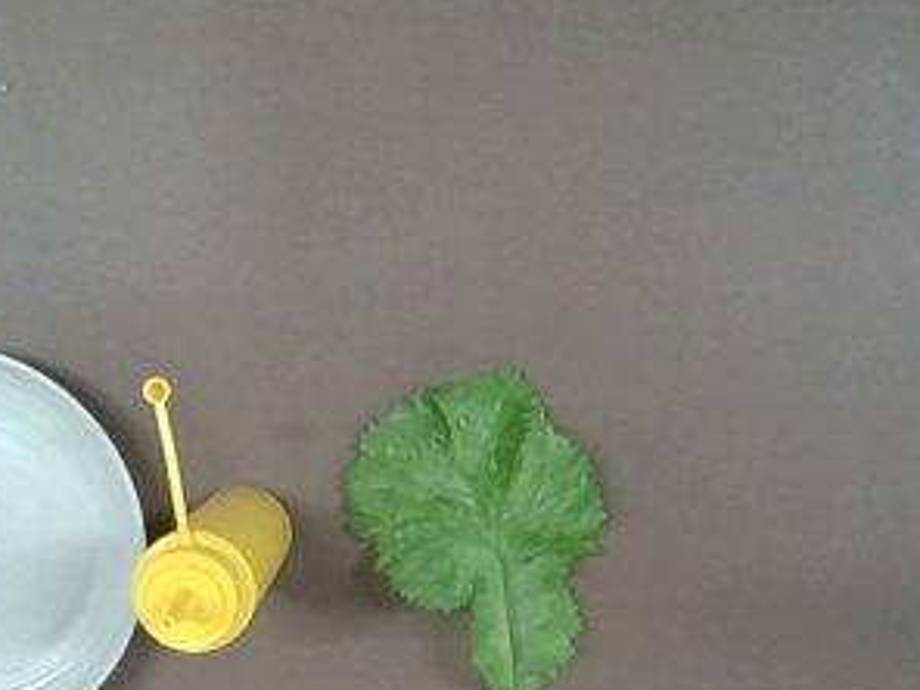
<question>When the green lettuce leaf is pulled away from the yellow squeeze bottle near (x=206, y=573), which side of the green lettuce leaf goes first, left or right?</question>
<answer>right</answer>
<question>Coming at the yellow squeeze bottle near (x=206, y=573) from the side opposite the green lettuce leaf: is that the left or right in the camera image?</question>
<answer>left</answer>
